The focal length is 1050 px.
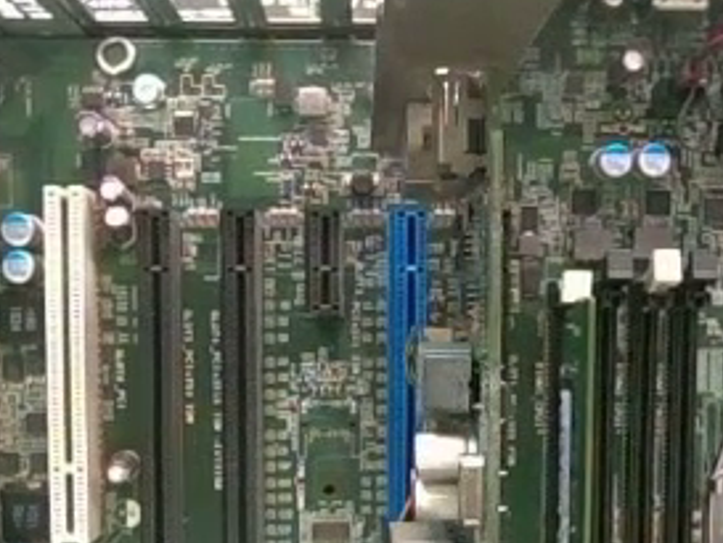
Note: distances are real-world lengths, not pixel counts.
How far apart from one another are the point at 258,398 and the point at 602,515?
92 mm

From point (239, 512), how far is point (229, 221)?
0.072 meters

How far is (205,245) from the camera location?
26.3cm

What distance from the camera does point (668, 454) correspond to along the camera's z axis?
0.259 meters

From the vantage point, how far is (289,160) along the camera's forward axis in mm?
264

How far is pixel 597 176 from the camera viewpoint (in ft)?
0.865

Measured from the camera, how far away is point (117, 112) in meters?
0.264

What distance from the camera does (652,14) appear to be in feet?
0.857

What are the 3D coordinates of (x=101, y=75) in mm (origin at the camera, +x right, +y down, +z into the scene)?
(-64, -47, 264)

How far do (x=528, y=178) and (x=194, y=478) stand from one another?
11.2 centimetres

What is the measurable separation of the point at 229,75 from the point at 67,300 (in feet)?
0.223

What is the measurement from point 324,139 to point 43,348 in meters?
0.087

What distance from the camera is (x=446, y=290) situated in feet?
0.859

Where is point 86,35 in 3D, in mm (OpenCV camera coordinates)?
(-68, -57, 266)

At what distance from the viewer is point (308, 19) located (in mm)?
254

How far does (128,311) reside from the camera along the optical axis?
0.857ft

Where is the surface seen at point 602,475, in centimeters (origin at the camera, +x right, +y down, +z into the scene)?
(6.1, 5.1, 25.8)
